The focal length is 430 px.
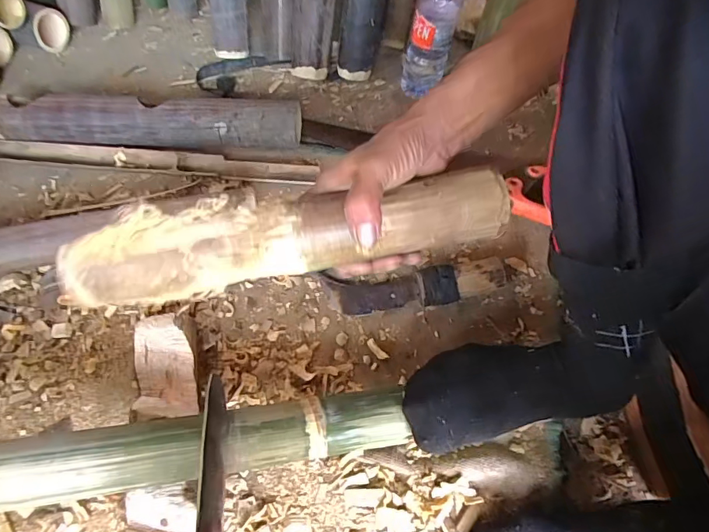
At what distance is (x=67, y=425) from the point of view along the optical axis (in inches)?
18.46

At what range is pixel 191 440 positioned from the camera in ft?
1.271

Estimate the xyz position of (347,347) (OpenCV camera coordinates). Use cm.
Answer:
(-1.0, 10.4, 55.0)

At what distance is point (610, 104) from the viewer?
22.9 cm

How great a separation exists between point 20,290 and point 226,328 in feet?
0.934

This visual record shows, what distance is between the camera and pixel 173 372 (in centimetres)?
47.9

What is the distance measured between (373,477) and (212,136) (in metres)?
0.535

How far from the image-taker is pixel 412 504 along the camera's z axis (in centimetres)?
45.6

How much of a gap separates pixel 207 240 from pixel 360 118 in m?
0.517

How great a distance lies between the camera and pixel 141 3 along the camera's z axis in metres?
0.865

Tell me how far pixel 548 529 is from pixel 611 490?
112mm

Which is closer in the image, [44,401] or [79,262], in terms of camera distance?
[79,262]

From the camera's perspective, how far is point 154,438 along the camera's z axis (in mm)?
384

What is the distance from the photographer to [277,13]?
79.5 cm

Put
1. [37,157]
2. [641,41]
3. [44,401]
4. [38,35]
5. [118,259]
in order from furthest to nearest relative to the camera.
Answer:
1. [38,35]
2. [37,157]
3. [44,401]
4. [118,259]
5. [641,41]

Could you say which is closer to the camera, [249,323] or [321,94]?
[249,323]

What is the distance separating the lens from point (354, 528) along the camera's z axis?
1.466ft

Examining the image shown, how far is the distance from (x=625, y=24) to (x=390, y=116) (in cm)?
60.5

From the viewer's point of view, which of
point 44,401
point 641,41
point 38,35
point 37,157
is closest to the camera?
point 641,41

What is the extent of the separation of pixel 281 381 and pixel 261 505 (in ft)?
0.434

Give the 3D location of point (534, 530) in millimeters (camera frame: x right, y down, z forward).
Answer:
(169, 250, 427)

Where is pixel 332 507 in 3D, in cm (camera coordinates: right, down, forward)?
(-2.4, 25.4, 45.6)

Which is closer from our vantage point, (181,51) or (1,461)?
(1,461)
